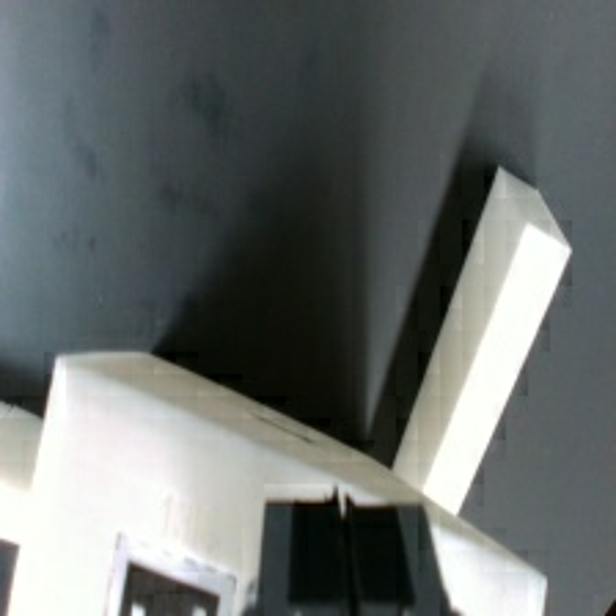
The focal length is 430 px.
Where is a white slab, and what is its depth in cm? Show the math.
Pixel: (518, 254)
Opposite edges: (443, 328), (523, 357)
Apparent size = sqrt((523 - 443)**2 + (357 - 328)**2) = 85 px
True size ~ 3.6 cm
Depth = focal length * true size / apparent size = 430 * 3.6 / 85 = 18.2 cm
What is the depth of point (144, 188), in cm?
19.0
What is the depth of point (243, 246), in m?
0.200
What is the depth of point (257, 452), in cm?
13.8
